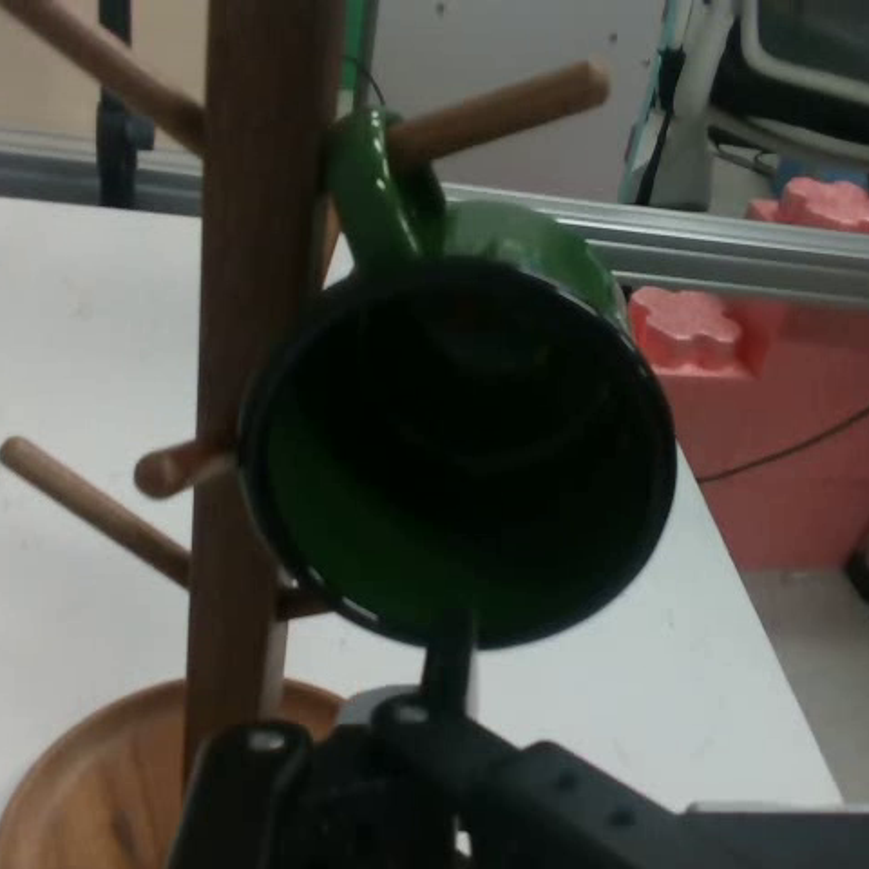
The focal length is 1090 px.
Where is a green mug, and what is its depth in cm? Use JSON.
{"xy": [460, 439], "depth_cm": 30.9}
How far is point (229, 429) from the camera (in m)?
0.25
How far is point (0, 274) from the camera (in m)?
0.67
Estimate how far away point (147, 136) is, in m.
0.80
